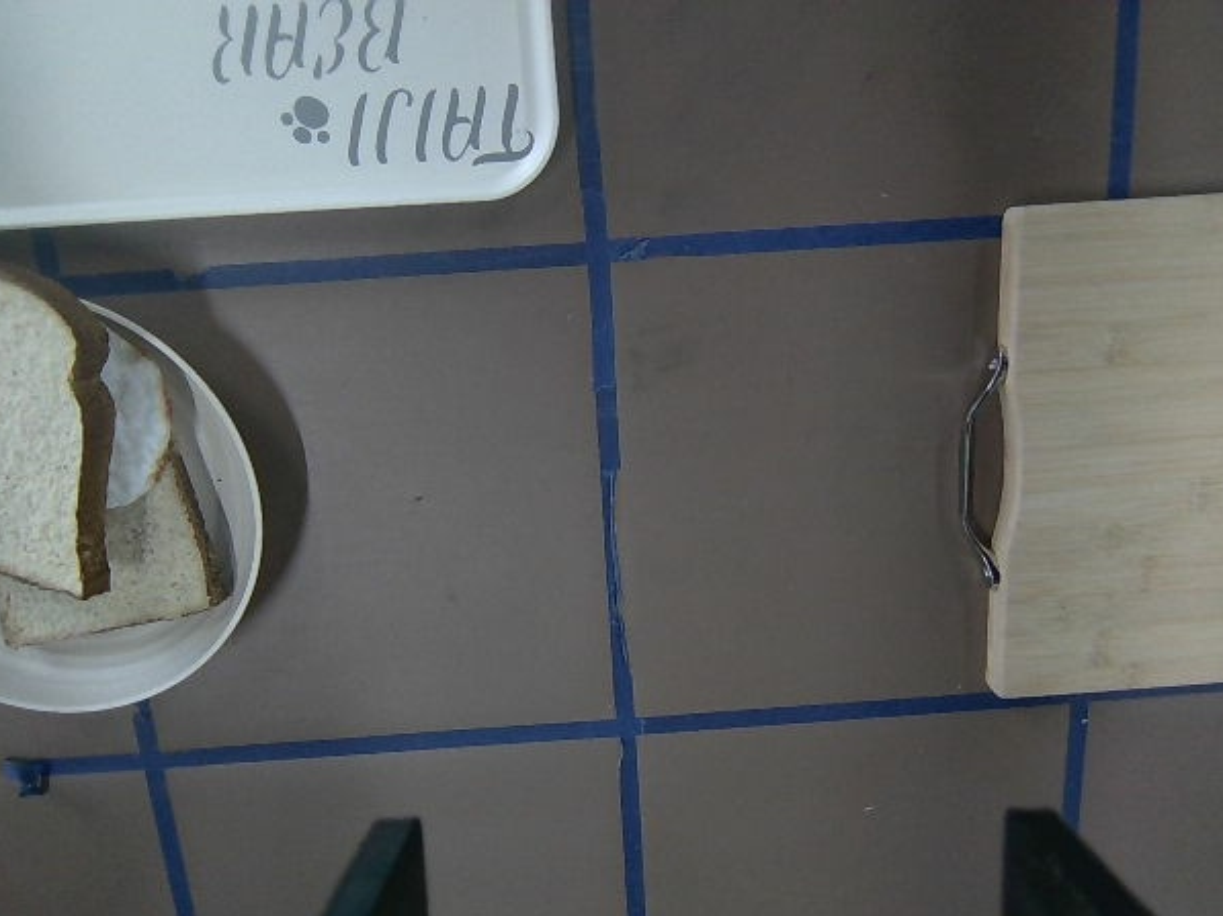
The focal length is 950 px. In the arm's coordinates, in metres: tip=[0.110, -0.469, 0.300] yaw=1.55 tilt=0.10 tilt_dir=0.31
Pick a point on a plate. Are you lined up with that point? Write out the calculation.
Plate: pixel (103, 671)
Spot straight below the gripper: (643, 484)
Gap right in the image ≈ -0.263 m
Gap up in the image ≈ -0.084 m
Image right, in the arm's axes = (cos(yaw), sin(yaw)) = (cos(1.55), sin(1.55)) = (0.021, 1.000)
Image up, in the arm's axes = (-sin(yaw), cos(yaw)) = (-1.000, 0.021)
Move = gap right × image right + gap up × image up = -0.263 × (0.021, 1.000) + (-0.084) × (-1.000, 0.021) = (0.078, -0.265) m
Target = tip + move = (0.110, -0.469) + (0.078, -0.265) = (0.188, -0.734) m
Distance to move = √(0.078² + (-0.265)²) = 0.276 m
Lined up (within 0.02 m)? 0.276 ≥ 0.02, so no
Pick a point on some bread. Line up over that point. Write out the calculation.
Bread: pixel (44, 347)
Spot straight below the gripper: (643, 484)
Gap right in the image ≈ -0.241 m
Gap up in the image ≈ 0.073 m
Image right, in the arm's axes = (cos(yaw), sin(yaw)) = (cos(1.55), sin(1.55)) = (0.021, 1.000)
Image up, in the arm's axes = (-sin(yaw), cos(yaw)) = (-1.000, 0.021)
Move = gap right × image right + gap up × image up = -0.241 × (0.021, 1.000) + 0.073 × (-1.000, 0.021) = (-0.078, -0.239) m
Target = tip + move = (0.110, -0.469) + (-0.078, -0.239) = (0.032, -0.708) m
Distance to move = √((-0.078)² + (-0.239)²) = 0.251 m
Lined up before the move (within 0.02 m)? 0.251 ≥ 0.02, so no
